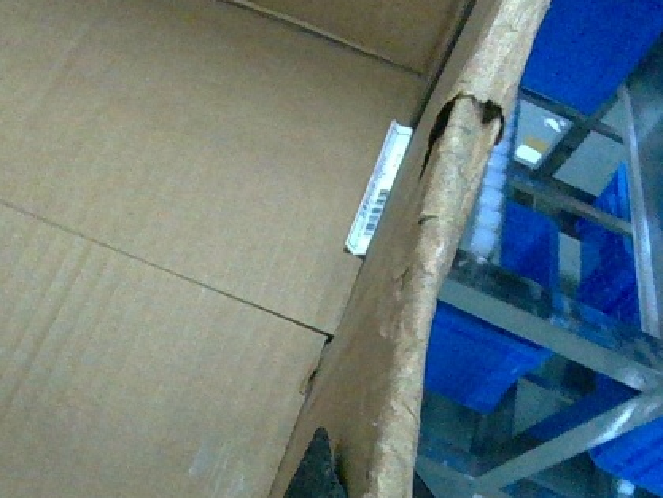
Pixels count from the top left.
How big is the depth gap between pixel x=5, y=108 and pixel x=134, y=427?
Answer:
Pixel x=5, y=108 sits deeper in the scene than pixel x=134, y=427, by 4.5 centimetres.
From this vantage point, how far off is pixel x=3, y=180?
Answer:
Pixel x=3, y=180 lies at roughly 26.7 centimetres from the camera.
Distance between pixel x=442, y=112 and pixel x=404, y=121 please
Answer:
Pixel x=404, y=121 lies at a distance from pixel x=442, y=112 of about 21.6 centimetres.
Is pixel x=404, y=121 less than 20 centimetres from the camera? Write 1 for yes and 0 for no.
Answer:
0
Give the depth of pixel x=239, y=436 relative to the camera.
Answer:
Measured from the camera, pixel x=239, y=436 is 24.1 centimetres away.
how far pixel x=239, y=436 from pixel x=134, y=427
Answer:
The segment joining pixel x=239, y=436 and pixel x=134, y=427 has a length of 4.1 centimetres.
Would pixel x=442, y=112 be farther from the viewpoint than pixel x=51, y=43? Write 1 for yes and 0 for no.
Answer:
0
